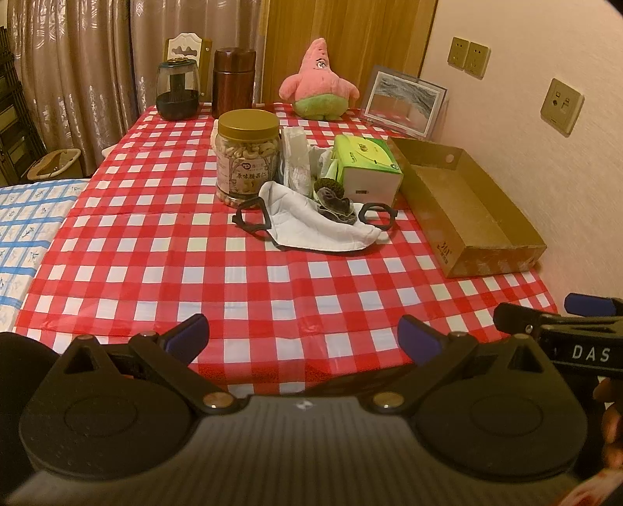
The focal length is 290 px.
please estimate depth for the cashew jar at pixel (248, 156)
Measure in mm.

399

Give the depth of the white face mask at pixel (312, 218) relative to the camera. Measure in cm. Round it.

42

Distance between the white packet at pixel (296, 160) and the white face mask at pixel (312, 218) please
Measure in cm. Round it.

10

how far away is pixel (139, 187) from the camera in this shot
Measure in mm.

469

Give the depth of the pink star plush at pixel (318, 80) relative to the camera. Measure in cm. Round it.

68

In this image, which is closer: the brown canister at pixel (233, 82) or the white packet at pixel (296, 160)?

white packet

